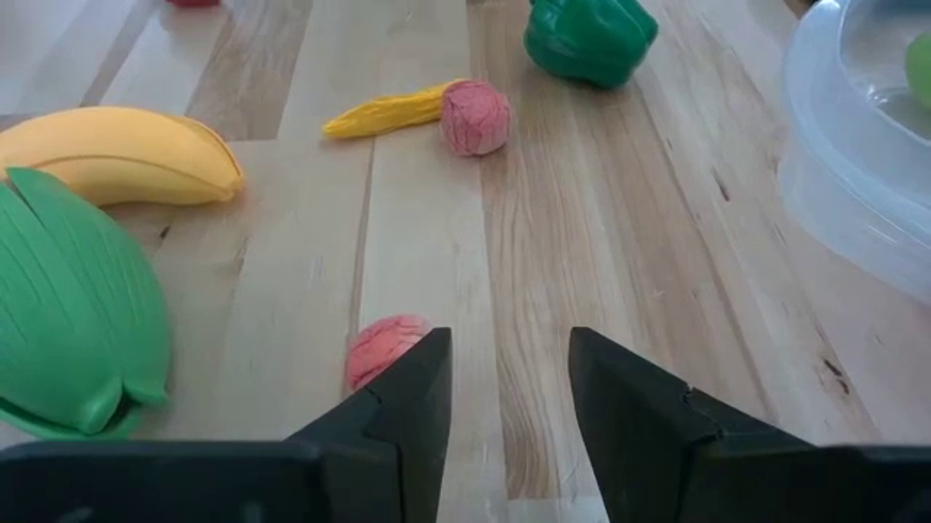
### Splitting the image down the middle, would the left piece hold less or more of the banana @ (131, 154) than the right piece?
more

### Suppose the robot wants the banana dead centre in its view. Should it rotate the camera right or left?
left

